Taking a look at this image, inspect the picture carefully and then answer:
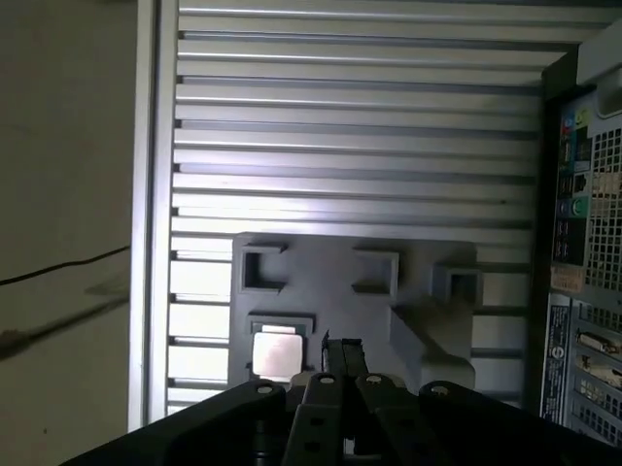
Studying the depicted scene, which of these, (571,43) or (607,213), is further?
(571,43)

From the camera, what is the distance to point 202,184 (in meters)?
0.347

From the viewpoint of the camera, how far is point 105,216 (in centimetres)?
117.3

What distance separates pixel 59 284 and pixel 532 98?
4.349 feet

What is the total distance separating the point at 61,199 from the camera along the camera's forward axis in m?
1.175

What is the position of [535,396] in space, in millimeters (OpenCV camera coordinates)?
(194, 138, 330)

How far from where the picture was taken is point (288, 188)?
0.346m

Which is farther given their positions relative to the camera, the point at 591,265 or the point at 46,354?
the point at 46,354

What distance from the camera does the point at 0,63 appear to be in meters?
1.173

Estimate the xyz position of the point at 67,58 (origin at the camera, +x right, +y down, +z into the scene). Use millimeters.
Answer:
(-750, -550, 1166)

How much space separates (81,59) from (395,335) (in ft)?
4.293

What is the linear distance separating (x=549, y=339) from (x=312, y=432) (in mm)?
320

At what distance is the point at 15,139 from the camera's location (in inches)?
46.28

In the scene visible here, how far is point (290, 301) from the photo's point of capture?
1.122 ft

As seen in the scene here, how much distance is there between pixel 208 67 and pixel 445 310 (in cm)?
30.4

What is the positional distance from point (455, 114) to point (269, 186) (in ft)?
0.582

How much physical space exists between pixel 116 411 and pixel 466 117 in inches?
52.11

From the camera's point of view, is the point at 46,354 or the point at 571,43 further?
the point at 46,354

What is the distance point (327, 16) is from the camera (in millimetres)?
339

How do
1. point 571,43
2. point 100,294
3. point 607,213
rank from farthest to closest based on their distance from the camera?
point 100,294 > point 571,43 > point 607,213

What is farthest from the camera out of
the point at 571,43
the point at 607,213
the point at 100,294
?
the point at 100,294

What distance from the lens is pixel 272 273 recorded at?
1.121ft

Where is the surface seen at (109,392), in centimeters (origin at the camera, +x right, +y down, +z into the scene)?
(-64.0, 49.0, 120.1)
